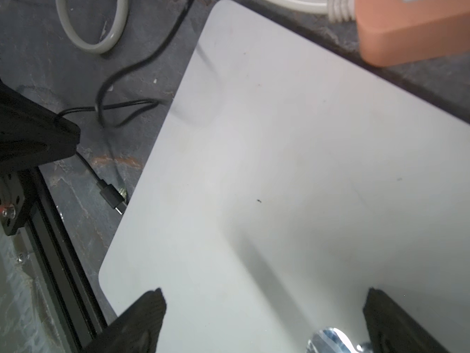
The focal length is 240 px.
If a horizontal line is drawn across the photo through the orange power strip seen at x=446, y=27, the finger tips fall below it.
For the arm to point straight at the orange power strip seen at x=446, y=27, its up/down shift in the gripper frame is 9.2 centimeters up.
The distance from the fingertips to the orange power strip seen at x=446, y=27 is 11.3 centimeters.
